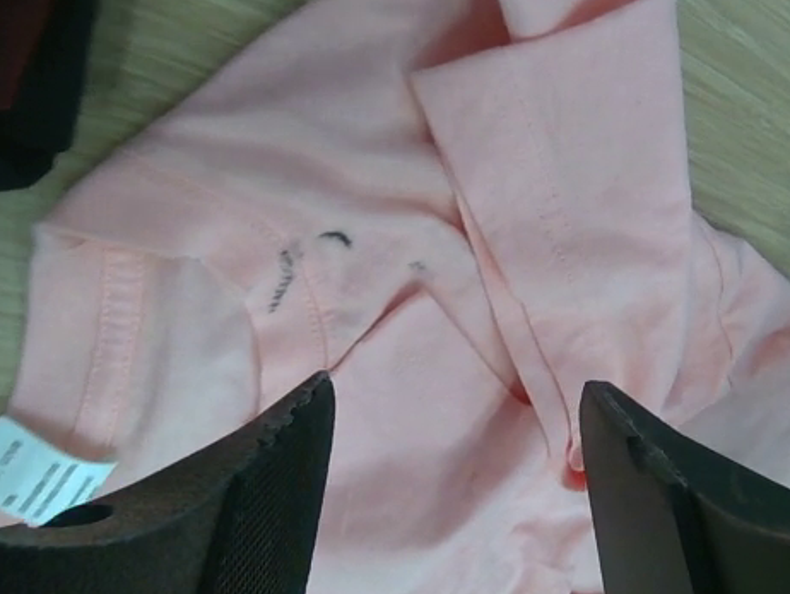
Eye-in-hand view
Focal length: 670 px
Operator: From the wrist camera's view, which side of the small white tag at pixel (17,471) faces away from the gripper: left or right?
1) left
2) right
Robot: 1
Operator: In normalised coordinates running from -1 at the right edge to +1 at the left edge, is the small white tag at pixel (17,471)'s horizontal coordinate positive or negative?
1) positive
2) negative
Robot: 1
